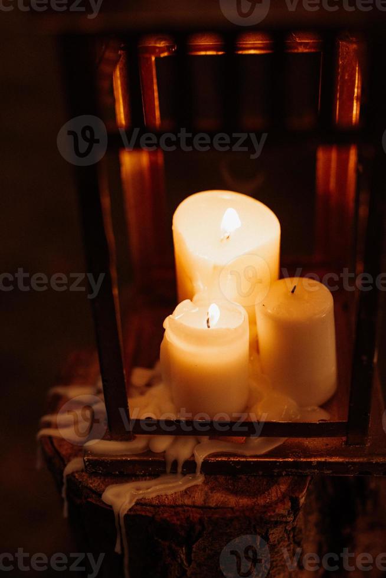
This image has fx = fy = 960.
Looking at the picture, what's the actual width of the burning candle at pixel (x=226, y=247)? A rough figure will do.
Approximately 8 centimeters
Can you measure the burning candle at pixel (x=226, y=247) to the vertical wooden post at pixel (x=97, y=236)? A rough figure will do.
Approximately 13 centimeters
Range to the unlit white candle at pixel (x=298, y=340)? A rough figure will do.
Approximately 66 centimeters
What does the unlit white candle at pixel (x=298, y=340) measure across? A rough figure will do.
Approximately 5 centimeters
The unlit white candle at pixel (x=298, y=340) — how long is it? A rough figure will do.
Approximately 9 centimeters
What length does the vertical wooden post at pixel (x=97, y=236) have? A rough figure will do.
Approximately 25 centimeters
